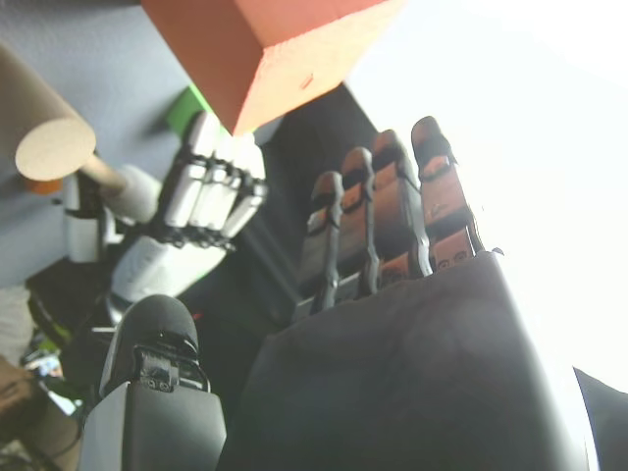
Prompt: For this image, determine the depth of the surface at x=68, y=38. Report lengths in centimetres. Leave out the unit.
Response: 19.2

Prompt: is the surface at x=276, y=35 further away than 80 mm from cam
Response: Yep.

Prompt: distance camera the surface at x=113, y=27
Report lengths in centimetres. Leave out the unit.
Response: 20.7

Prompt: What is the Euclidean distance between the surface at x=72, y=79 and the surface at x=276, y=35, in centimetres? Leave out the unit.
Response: 19.0

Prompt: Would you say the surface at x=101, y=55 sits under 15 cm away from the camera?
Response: Nope.

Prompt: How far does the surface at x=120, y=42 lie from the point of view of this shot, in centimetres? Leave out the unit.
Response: 22.3

